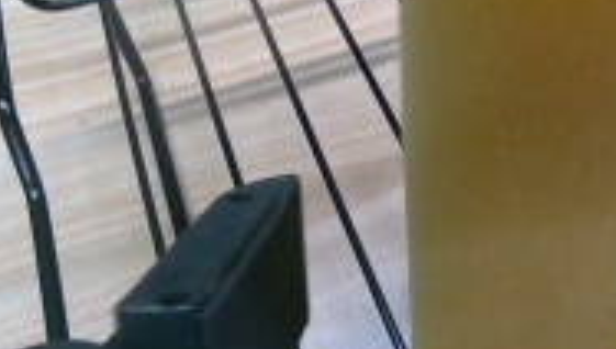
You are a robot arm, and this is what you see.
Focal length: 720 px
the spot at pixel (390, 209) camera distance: 18 centimeters
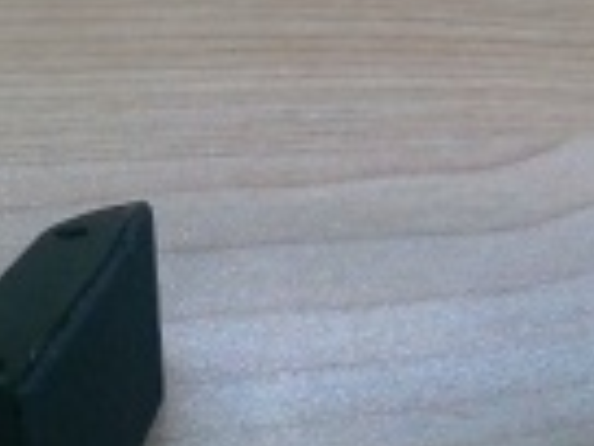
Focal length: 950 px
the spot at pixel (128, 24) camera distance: 14 centimeters
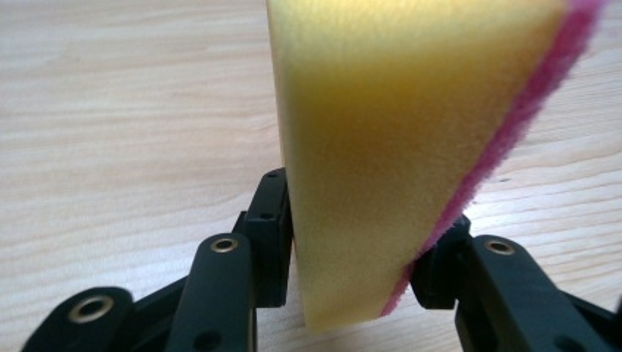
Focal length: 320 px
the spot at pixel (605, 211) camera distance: 18 centimeters
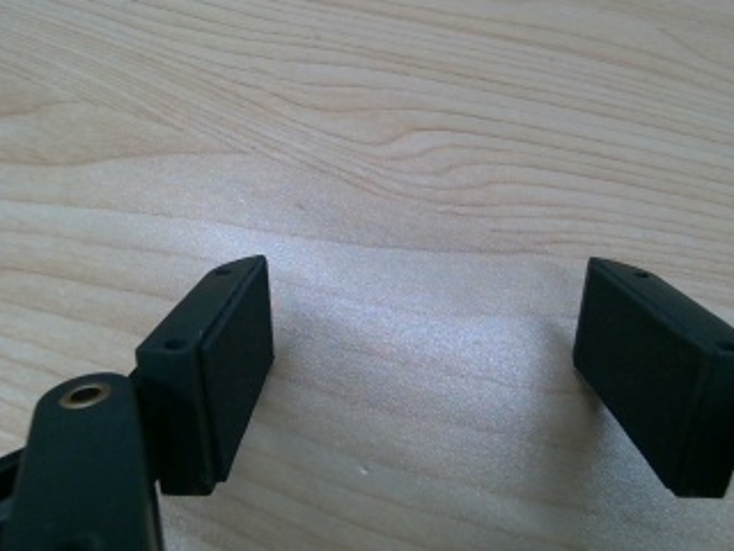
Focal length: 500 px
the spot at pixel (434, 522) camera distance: 9 centimeters
